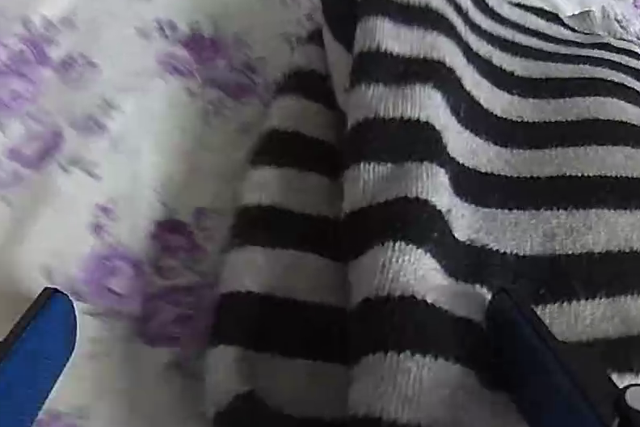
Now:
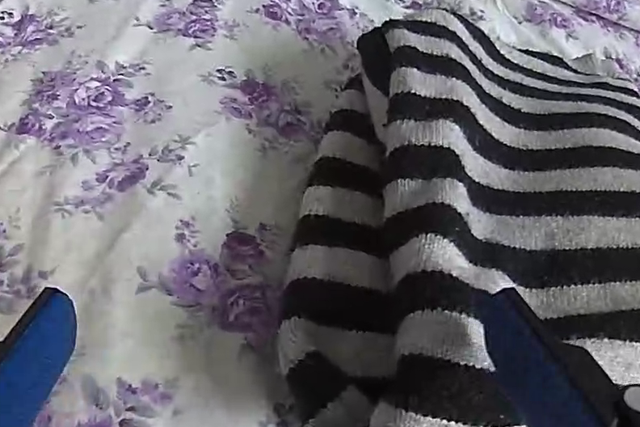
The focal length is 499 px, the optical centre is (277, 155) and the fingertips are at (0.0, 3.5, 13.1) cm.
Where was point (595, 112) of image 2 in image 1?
[599, 77]
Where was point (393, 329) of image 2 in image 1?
[349, 361]
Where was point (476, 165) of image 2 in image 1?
[460, 142]
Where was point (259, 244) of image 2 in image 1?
[194, 234]
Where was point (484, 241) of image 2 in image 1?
[468, 244]
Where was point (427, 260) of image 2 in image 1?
[394, 280]
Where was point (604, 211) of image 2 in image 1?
[614, 203]
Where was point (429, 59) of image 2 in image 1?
[404, 9]
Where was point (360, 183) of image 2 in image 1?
[316, 162]
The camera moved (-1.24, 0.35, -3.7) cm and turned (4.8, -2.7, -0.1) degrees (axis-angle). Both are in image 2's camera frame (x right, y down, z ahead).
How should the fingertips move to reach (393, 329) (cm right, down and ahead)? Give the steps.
In image 1: (349, 361)
Lens distortion: large, but it has little effect on this depth
With the camera's turn undone = (349, 361) rotated by (-4.8, 2.7, 0.1) degrees = (376, 414)
Disparity in y = 414 − 329 = 85 px
Pixels from centre = 414 − 155 = 259 px
Depth = (focal length × move down − pixels from centre × move ahead) ÷ disparity = (499 × 0.35 − 259 × (-3.7)) ÷ 85 = (174.65 − (-958.3)) ÷ 85 = 1132.95 ÷ 85 = 13.3 cm
Right of the camera ≈ 3.3 cm
Down from the camera ≈ 4.9 cm
From the fingertips = (right, down, depth) − fingertips = (3.3, 4.9, 13.3) − (0.0, 3.5, 13.1) = (3.3, 1.4, 0.2) cm
Between the fingers? maybe
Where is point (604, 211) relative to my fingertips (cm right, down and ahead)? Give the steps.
In image 1: (614, 203)
Lens distortion: large, but it has little effect on this depth
With the camera's turn undone = (614, 203) rotated by (-4.8, 2.7, 0.1) degrees = (654, 249)
Disparity in x = 654 − 604 = 50 px
Pixels from centre = 654 − 277 = 377 px
Depth = (focal length × move right − pixels from centre × move ahead) ÷ disparity = (499 × (-1.24) − 377 × (-3.7)) ÷ 50 = (-618.76 − (-1394.9)) ÷ 50 = 776.14 ÷ 50 = 15.5 cm
Right of the camera ≈ 12.1 cm
Down from the camera ≈ 2.0 cm
From the fingertips = (right, down, depth) − fingertips = (12.1, 2.0, 15.5) − (0.0, 3.5, 13.1) = (12.1, -1.5, 2.4) cm
Between the fingers? no
